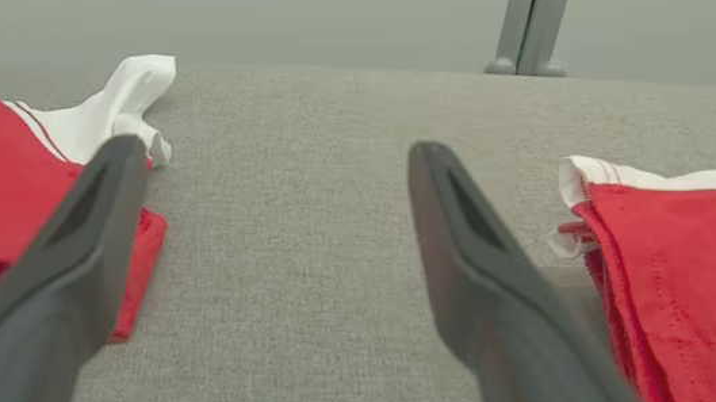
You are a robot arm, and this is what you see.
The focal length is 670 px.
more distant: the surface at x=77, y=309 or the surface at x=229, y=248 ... The surface at x=229, y=248.
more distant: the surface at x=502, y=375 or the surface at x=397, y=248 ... The surface at x=397, y=248.
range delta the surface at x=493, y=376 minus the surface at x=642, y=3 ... -0.80 m.
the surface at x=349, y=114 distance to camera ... 0.45 m.
